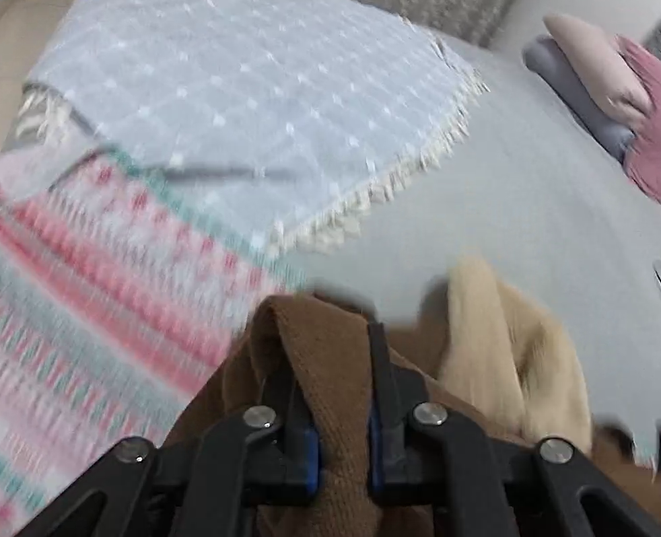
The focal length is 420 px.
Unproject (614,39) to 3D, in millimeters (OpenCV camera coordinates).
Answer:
(1080, -842, 1107)

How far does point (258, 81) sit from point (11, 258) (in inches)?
16.19

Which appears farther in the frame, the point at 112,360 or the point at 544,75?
the point at 544,75

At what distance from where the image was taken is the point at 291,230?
1.344 ft

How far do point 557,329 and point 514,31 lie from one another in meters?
2.23

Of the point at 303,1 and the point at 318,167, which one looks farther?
the point at 303,1

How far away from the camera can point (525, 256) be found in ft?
1.86

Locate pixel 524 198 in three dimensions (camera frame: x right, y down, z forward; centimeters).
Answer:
(34.6, -12.1, 67.3)

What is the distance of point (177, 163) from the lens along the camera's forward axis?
0.38m

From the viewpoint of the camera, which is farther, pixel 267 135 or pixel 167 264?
pixel 267 135

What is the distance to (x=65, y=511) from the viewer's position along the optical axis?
0.05 meters

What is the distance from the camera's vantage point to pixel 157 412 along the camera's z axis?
26.1 cm

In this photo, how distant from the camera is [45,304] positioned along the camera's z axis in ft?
0.84

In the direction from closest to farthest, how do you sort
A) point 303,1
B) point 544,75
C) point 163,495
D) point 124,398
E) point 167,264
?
1. point 163,495
2. point 124,398
3. point 167,264
4. point 303,1
5. point 544,75

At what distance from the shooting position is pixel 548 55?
4.145ft

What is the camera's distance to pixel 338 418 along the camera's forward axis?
82 mm

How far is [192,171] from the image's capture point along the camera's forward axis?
15.37 inches

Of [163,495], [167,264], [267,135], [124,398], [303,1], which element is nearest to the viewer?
[163,495]

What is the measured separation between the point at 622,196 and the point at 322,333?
1227 millimetres

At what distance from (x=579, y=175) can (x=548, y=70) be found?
666 mm

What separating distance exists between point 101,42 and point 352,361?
0.58 meters

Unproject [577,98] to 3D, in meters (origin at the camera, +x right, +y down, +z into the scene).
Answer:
(0.873, -0.584, 1.179)

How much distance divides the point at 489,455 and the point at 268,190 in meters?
0.39
